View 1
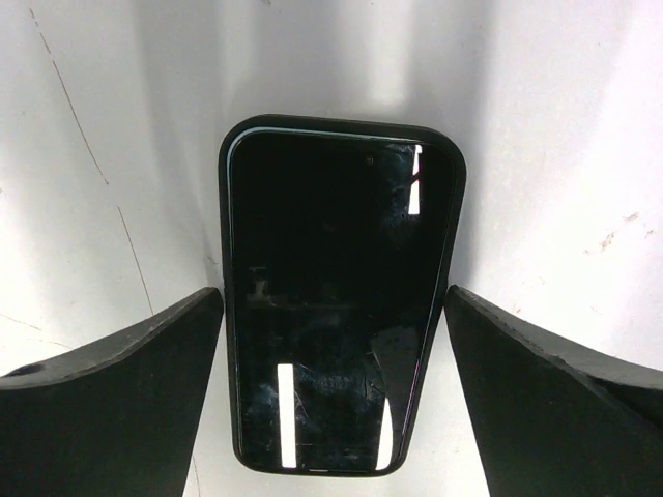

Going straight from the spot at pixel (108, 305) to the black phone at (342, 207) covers 104 millimetres.
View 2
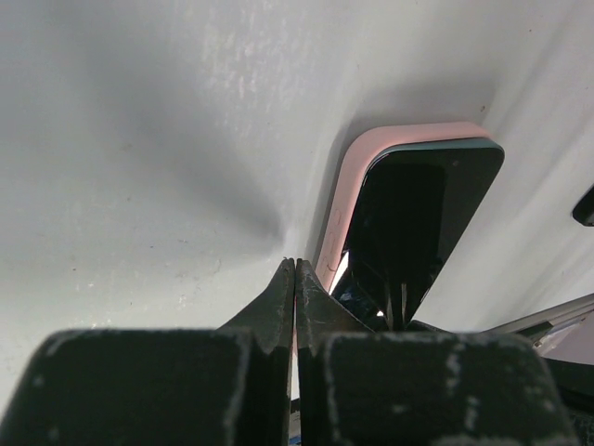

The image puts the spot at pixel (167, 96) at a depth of 95 millimetres.
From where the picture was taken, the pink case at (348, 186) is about 130 millimetres away.
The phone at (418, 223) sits 162 millimetres from the camera.
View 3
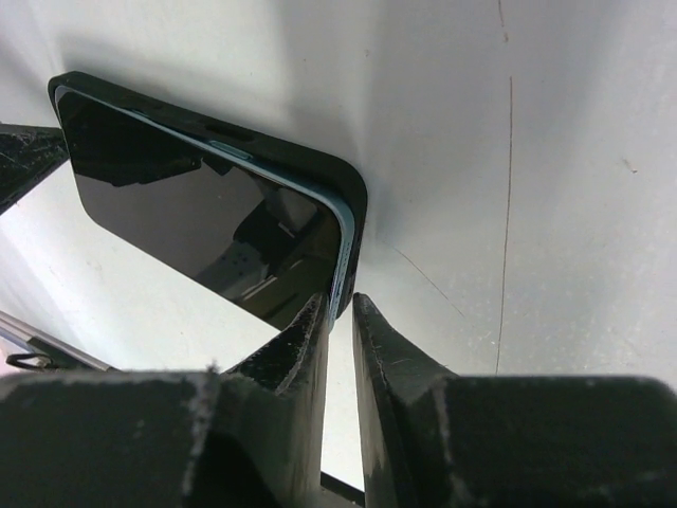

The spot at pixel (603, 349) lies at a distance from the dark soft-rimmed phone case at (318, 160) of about 117 millimetres.
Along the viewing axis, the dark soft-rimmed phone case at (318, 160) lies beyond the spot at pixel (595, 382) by 108 millimetres.
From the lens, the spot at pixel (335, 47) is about 127 millimetres away.
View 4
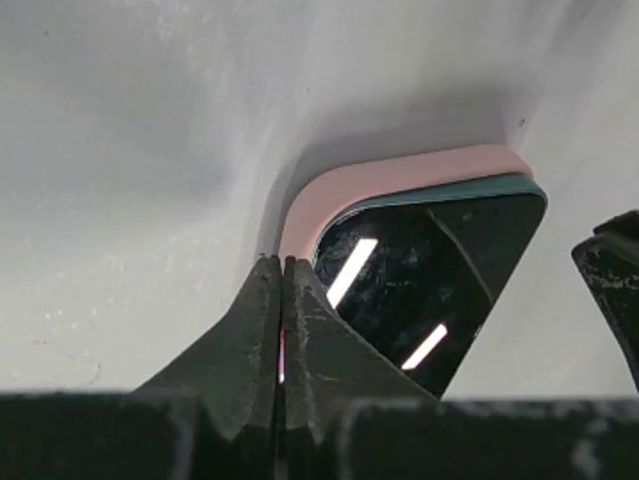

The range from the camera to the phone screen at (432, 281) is 186 millimetres.
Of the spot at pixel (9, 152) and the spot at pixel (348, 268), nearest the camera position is the spot at pixel (9, 152).
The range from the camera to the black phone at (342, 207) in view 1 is 132 millimetres.
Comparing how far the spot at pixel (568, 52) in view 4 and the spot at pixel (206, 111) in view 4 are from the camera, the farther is the spot at pixel (568, 52) in view 4.
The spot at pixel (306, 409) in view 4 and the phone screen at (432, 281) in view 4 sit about 118 millimetres from each other.
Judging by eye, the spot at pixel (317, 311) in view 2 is 89 millimetres from the camera.
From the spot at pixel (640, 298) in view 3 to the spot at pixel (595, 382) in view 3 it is 113 millimetres.
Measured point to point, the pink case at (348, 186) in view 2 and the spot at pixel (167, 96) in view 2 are 67 millimetres apart.
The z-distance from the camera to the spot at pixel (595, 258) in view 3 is 123 millimetres.
